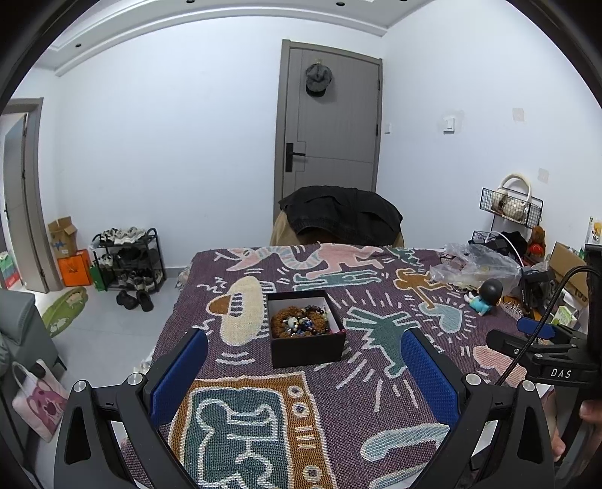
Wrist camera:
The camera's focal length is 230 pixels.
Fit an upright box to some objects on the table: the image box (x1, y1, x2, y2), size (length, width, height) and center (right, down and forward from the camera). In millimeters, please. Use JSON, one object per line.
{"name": "black open box", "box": [267, 290, 346, 368], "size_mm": [122, 112, 54], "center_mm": [6, 128, 343]}

